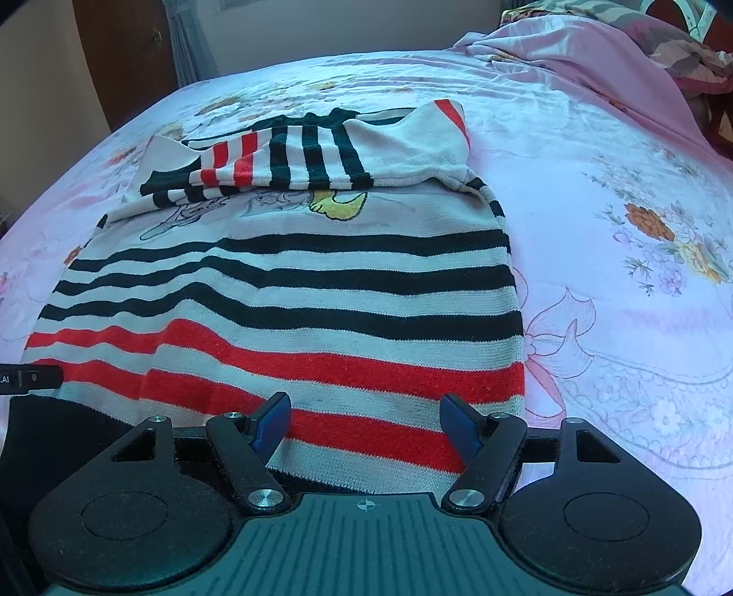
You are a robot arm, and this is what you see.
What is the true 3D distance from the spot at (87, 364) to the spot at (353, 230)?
Close to 231 mm.
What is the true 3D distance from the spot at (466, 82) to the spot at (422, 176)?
Close to 465 mm.
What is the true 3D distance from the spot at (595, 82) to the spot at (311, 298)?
Close to 776 mm.
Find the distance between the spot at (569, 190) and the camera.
280 mm from the camera.
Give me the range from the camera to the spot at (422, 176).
Somewhere near 271 mm.
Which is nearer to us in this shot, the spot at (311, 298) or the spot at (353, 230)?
The spot at (311, 298) is closest.
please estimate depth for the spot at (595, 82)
481 mm, roughly.
